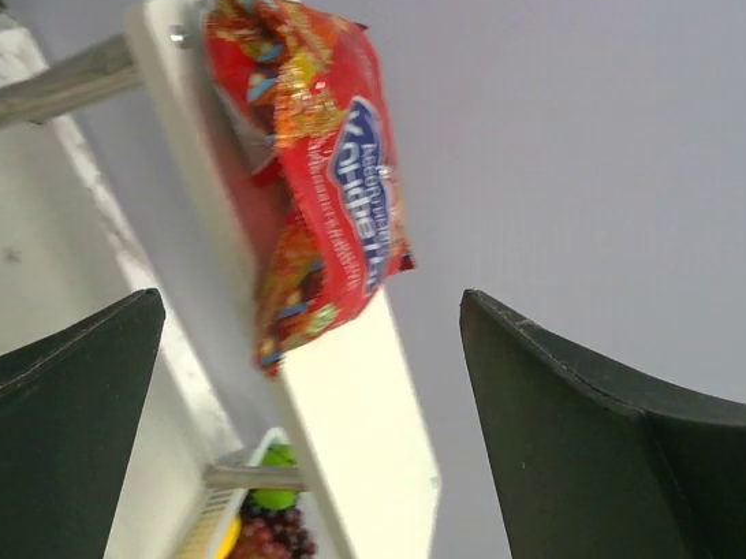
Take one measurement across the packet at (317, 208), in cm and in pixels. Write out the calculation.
True size ≈ 17.2 cm
Opposite edges: (284, 0), (337, 326)
Size in pixels = √((337 − 284)² + (326 − 0)²) = 330 px
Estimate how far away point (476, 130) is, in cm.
50.8
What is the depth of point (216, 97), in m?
0.273
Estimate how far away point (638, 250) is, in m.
0.521
